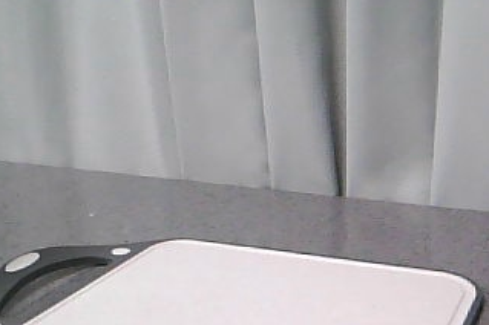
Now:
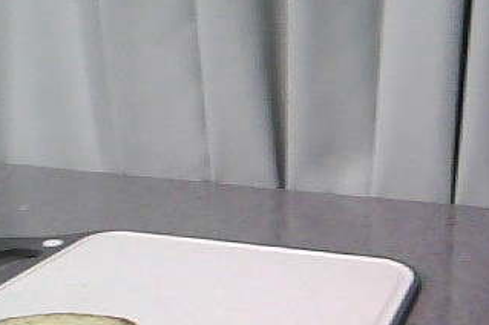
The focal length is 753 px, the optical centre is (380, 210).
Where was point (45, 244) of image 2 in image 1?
[113, 252]
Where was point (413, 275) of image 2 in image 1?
[475, 290]
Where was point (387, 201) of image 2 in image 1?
[446, 210]
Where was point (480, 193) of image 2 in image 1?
out of view
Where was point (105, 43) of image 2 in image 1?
[169, 51]
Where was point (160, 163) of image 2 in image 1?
[221, 169]
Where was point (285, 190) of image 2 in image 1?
[344, 198]
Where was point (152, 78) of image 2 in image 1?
[214, 86]
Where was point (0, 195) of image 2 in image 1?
[69, 201]
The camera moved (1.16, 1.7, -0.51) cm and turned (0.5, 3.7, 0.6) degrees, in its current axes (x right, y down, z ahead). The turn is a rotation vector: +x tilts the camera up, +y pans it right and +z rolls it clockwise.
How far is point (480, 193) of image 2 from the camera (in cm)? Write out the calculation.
Same point in image 1: out of view, so can't triangulate
Depth ≈ 79.5 cm
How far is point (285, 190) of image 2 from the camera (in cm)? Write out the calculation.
Same point in image 1: (344, 198)
Lens distortion: small
Corrected for the turn = (344, 198) rotated by (-0.5, -3.7, -0.6) degrees = (295, 205)
Disparity in y = 205 − 190 = 15 px
Pixels from centre = 205 − 210 = -5 px
Depth = (focal length × move down − pixels from centre × move ahead) / disparity = (753 × 1.7 − (-5) × (-0.51)) / 15 = (1280.1 − 2.55) / 15 = 1277.55 / 15 = 85.2 cm
